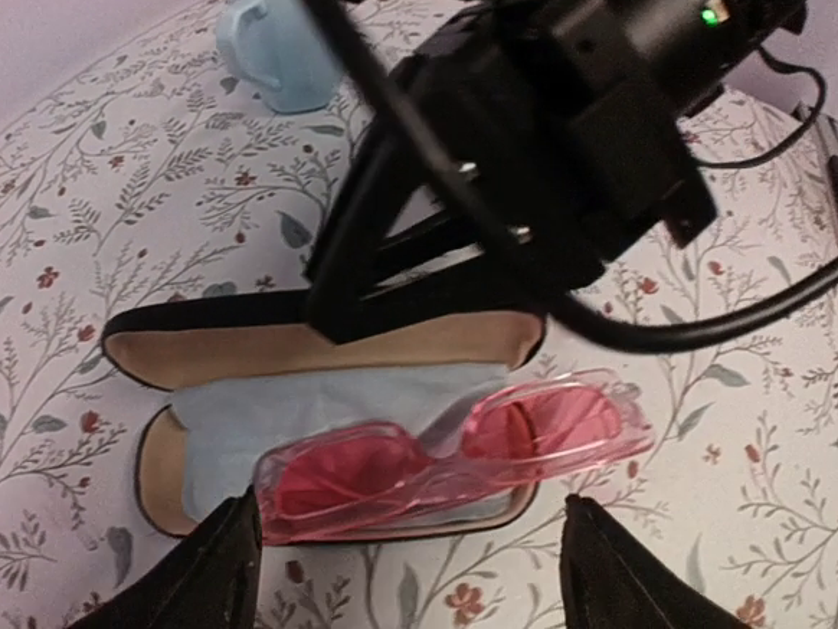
Centering the tool tip on the blue cloth at pixel (326, 406) calls for a sideways translation of 33 millimeters left.
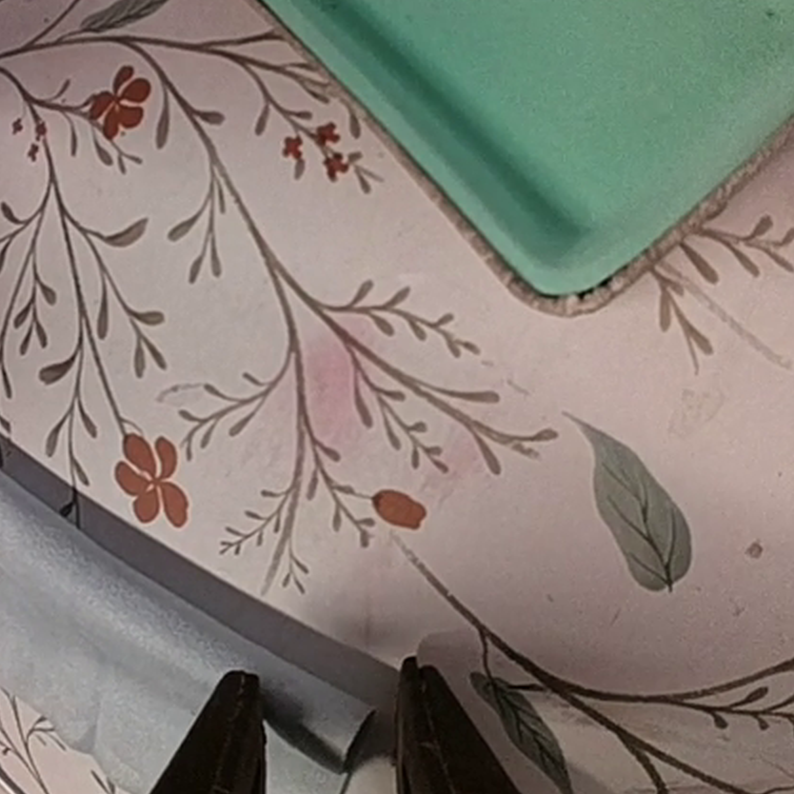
Centering the tool tip on the cloth at pixel (71, 596) calls for a sideways translation of 54 millimeters left.
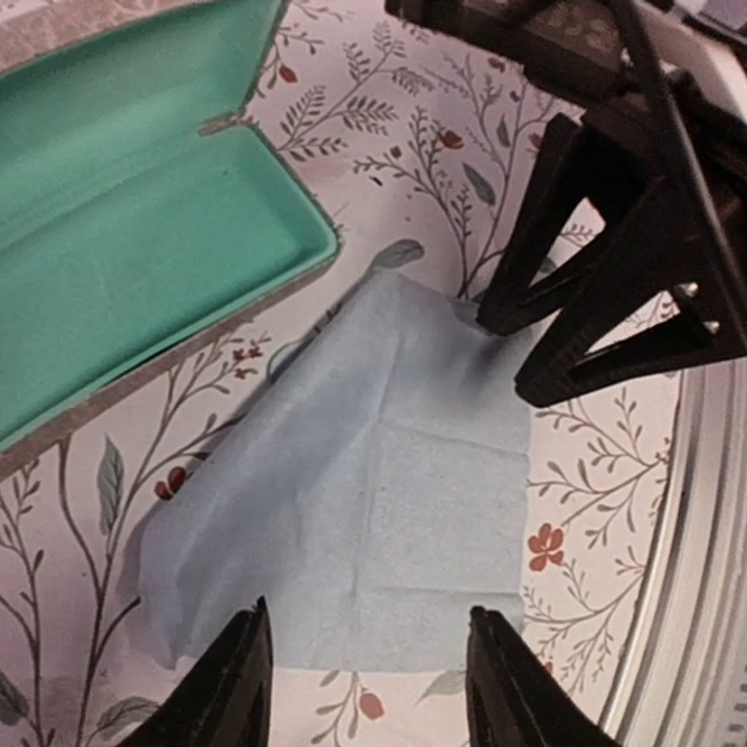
Centering the tool tip on the cloth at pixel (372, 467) calls for a sideways translation of 1 millimeter right.
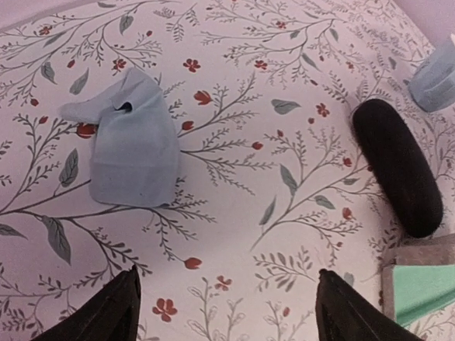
Centering the tool tip on the black oval case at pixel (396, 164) calls for a sideways translation of 164 millimeters right.
